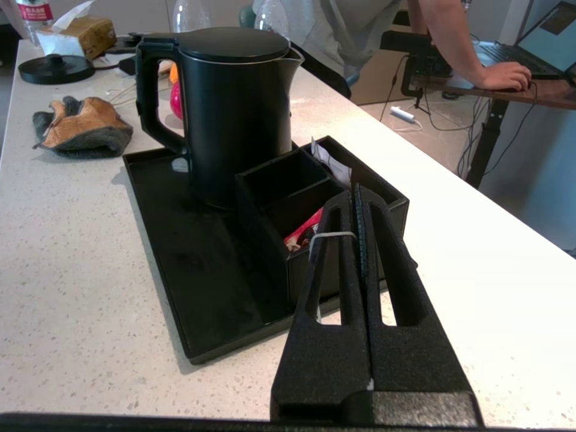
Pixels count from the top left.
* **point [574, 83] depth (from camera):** 105.3 centimeters
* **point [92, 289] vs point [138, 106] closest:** point [92, 289]
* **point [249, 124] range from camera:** 43.2 centimeters
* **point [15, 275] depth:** 41.8 centimeters
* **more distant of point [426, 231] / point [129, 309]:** point [426, 231]
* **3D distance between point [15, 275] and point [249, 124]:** 28.7 centimeters
